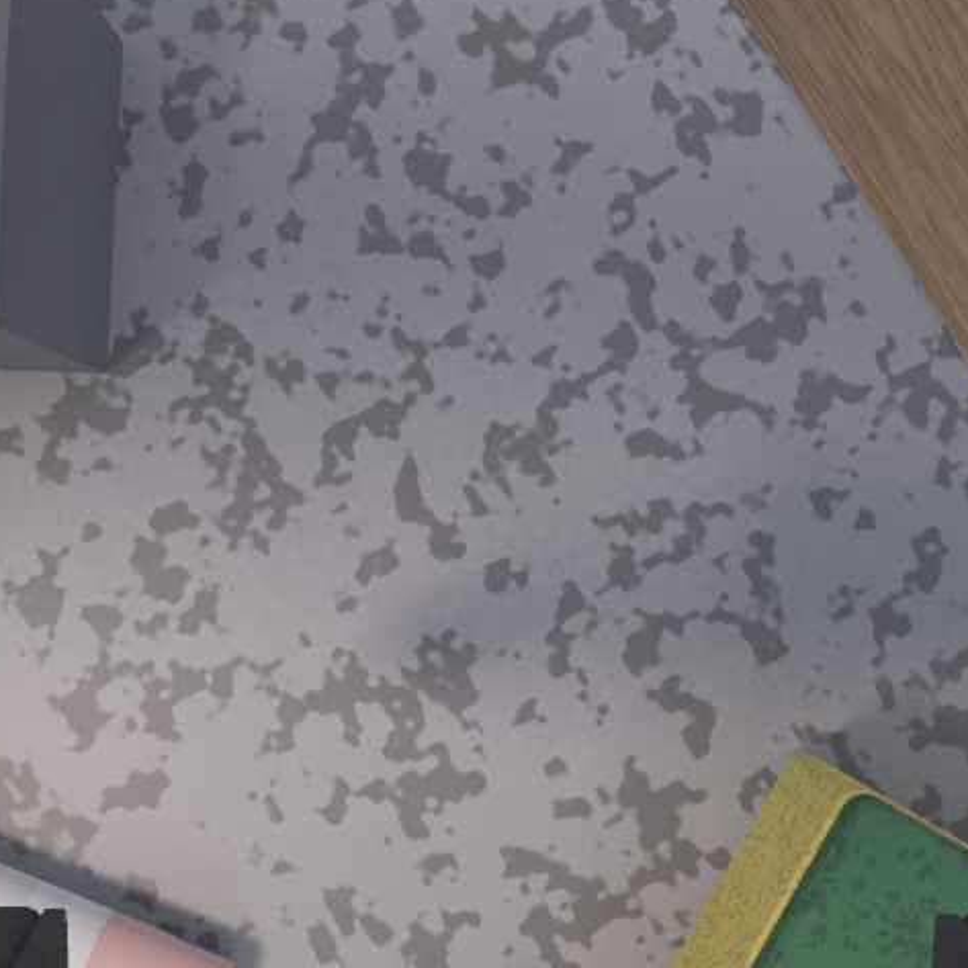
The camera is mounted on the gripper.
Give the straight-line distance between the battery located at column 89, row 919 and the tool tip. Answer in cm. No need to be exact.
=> 10
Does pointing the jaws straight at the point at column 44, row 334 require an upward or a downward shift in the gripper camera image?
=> up
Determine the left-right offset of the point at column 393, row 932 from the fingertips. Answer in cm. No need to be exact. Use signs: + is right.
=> -1
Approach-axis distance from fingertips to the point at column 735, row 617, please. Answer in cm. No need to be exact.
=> 9
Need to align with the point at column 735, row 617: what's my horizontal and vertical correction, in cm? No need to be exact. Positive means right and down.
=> (5, -1)
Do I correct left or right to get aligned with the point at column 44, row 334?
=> left
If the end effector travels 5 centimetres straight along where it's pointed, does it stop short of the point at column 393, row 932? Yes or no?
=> Yes.
